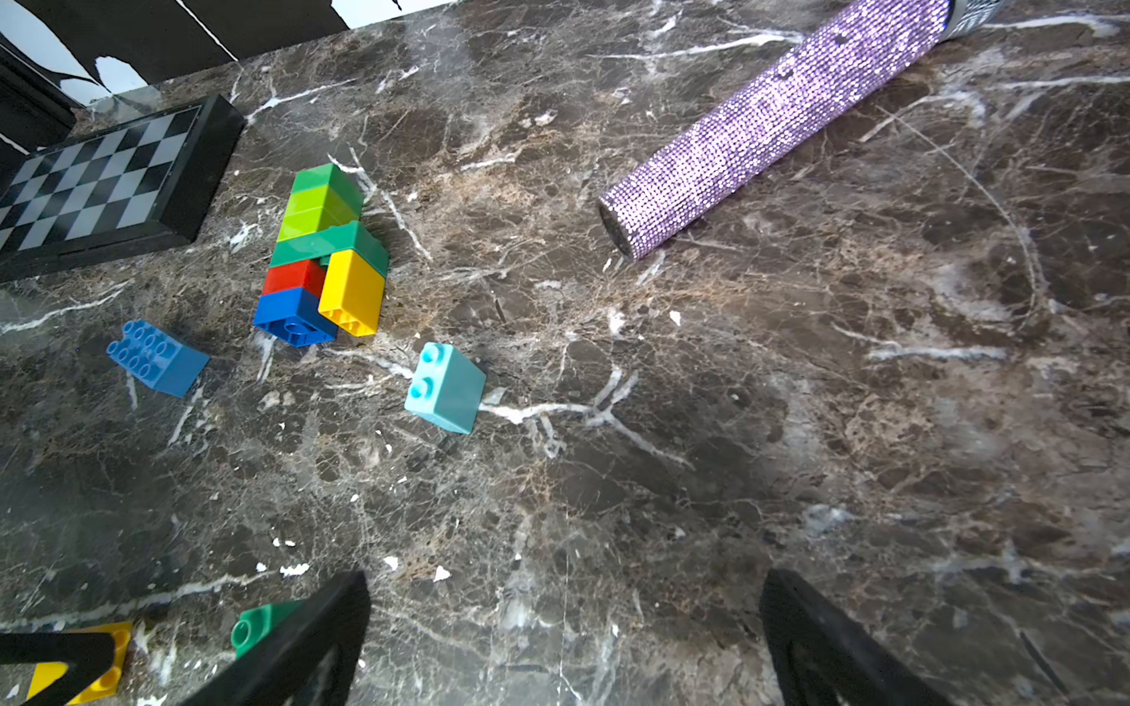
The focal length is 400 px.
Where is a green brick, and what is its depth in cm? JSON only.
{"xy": [315, 246], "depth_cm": 25.1}
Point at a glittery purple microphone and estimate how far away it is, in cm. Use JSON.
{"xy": [877, 37], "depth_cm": 18.7}
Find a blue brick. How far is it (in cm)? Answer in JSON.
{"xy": [445, 390], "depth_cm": 18.4}
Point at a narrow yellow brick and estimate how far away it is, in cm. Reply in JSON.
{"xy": [351, 292], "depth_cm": 23.6}
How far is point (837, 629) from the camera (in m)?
0.072
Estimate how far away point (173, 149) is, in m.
0.354
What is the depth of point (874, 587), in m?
0.147
